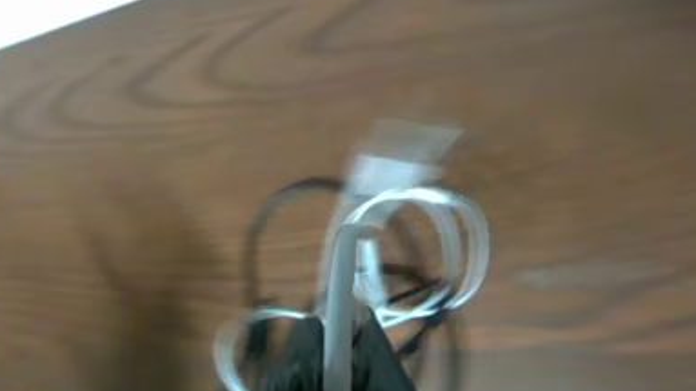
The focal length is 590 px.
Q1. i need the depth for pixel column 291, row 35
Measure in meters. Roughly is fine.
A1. 0.49 m, roughly.

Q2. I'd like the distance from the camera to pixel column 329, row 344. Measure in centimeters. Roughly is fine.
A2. Pixel column 329, row 344 sits about 9 cm away.

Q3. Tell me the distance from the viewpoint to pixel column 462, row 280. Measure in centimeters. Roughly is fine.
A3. It's about 39 cm away.

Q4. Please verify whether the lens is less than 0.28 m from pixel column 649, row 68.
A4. No

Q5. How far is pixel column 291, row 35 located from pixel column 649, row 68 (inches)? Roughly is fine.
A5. About 11 in, straight-line.

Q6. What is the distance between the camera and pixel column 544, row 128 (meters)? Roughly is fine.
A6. Somewhere near 0.39 m.

